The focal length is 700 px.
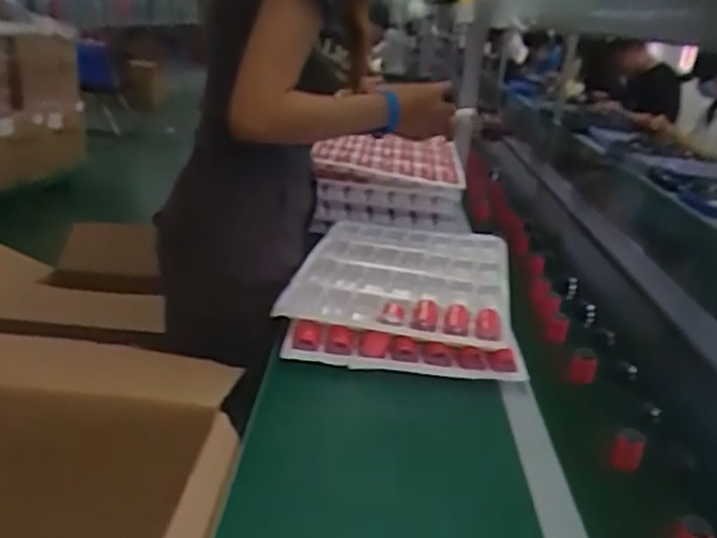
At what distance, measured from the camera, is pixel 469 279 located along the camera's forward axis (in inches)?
43.10

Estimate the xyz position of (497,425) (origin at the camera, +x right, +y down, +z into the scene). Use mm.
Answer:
(173, 196, 871)

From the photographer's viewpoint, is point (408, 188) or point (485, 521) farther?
point (408, 188)

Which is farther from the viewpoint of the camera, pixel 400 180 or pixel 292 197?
pixel 400 180

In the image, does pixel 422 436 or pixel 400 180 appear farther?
pixel 400 180

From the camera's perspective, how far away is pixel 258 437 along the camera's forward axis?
0.95 m

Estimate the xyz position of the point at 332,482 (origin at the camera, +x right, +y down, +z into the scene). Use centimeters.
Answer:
(-3.5, 29.3, 96.2)

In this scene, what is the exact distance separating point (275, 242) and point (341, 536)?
0.52m

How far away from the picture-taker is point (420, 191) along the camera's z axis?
1.36m

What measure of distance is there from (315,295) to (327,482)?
259mm

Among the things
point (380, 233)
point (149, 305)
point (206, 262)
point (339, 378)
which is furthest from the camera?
point (149, 305)

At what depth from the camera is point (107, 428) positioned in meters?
0.76

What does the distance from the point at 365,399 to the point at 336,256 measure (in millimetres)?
366

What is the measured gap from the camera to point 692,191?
209.6cm

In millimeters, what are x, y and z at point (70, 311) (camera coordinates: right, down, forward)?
(-715, 107, 1754)

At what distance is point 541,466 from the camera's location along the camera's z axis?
2.726ft

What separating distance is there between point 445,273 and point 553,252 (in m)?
0.32

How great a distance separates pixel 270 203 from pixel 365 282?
23.4 cm

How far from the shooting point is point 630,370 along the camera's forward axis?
97.3cm

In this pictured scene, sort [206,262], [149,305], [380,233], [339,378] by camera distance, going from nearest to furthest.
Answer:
[339,378], [206,262], [380,233], [149,305]

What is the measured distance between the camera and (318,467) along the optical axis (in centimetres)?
96.4

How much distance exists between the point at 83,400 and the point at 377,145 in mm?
820

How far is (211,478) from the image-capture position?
748 mm
